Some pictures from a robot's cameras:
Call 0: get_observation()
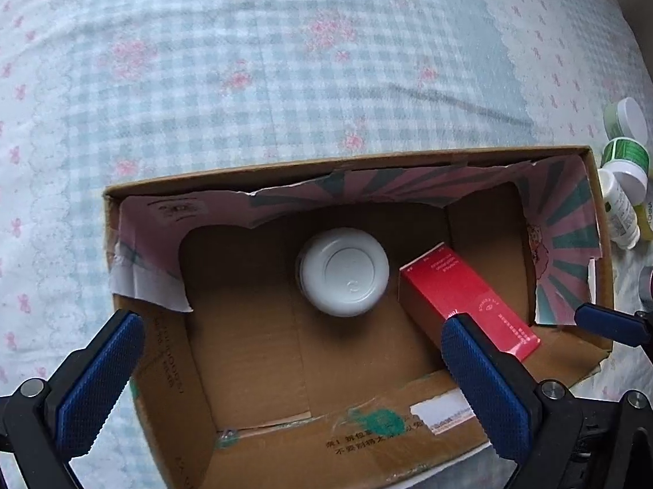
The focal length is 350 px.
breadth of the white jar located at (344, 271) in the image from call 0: 2.2 inches
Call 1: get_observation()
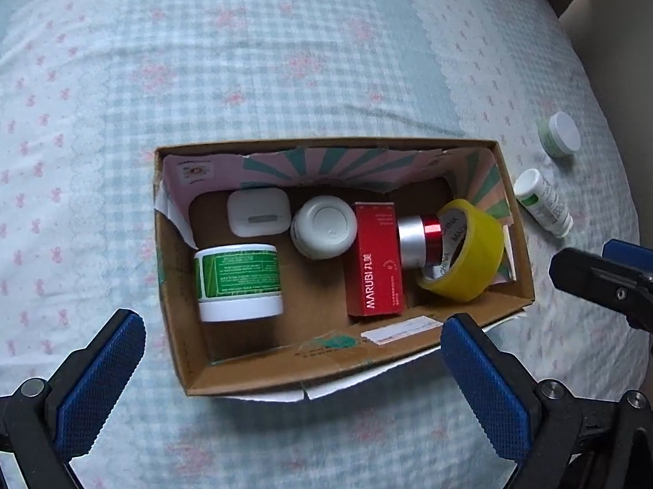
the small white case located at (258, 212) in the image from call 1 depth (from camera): 12.5 inches
